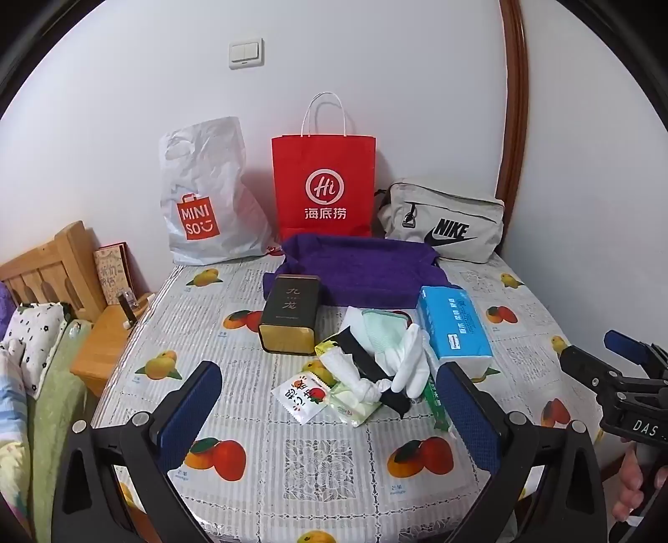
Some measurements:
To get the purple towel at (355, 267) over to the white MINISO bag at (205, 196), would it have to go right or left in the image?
left
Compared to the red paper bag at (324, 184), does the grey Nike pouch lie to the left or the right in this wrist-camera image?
right
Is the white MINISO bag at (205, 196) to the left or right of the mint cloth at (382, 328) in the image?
left
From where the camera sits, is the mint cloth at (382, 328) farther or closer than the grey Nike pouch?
closer
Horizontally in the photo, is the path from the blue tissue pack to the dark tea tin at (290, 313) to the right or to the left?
left
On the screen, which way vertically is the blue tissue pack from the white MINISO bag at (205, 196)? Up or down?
down
